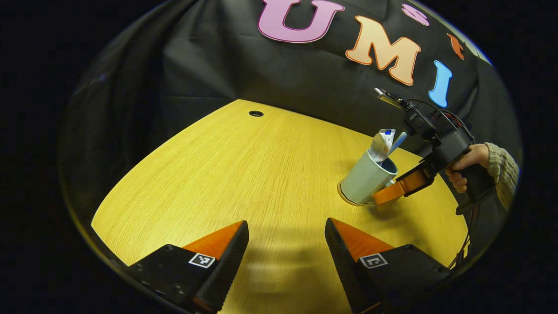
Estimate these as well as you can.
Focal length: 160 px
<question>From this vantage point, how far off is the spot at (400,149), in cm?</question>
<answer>63.4 cm or so.</answer>
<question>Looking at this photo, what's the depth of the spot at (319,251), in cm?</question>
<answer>That's 20.5 cm.</answer>
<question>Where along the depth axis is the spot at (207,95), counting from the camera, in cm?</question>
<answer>That's 56.5 cm.</answer>
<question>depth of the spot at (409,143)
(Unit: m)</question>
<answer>Looks like 0.617 m.</answer>
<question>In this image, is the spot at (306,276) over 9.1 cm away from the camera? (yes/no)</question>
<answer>Yes</answer>
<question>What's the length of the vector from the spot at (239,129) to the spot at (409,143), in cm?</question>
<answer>roughly 83.7 cm</answer>
